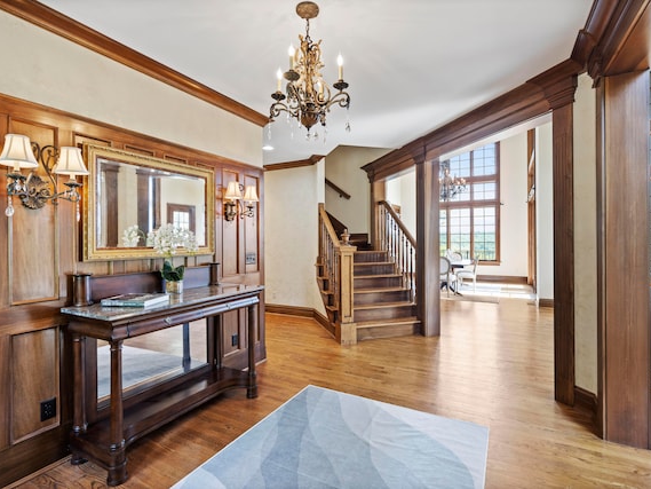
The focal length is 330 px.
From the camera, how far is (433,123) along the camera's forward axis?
13.2ft

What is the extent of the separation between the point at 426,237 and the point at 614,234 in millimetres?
2519

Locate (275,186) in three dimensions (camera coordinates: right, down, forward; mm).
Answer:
(-904, -1049, 6005)

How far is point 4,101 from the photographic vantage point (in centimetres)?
184

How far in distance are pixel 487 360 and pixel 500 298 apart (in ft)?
13.8

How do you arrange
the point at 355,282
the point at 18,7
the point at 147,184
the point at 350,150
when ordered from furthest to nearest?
the point at 350,150, the point at 355,282, the point at 147,184, the point at 18,7

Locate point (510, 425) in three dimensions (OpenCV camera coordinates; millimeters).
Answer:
(1344, 1311, 2424)

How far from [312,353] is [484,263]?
8.06 metres

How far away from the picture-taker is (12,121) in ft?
6.17

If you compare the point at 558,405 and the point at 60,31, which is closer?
the point at 60,31

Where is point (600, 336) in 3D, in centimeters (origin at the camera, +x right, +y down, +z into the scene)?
(182, 61, 221)

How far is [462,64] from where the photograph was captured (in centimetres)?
266

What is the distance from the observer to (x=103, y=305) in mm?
2100

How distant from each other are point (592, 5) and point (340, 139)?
9.84 feet

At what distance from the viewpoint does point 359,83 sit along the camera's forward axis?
2.97 meters

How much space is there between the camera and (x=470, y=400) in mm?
2822

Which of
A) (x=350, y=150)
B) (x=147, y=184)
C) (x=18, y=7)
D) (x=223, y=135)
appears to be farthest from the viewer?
(x=350, y=150)

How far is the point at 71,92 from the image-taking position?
216cm

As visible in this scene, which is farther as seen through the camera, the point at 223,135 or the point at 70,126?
the point at 223,135

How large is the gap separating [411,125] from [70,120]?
341 cm

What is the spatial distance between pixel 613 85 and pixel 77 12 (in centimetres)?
339

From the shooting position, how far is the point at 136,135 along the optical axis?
2.55m

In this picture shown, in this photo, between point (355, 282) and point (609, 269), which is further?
point (355, 282)
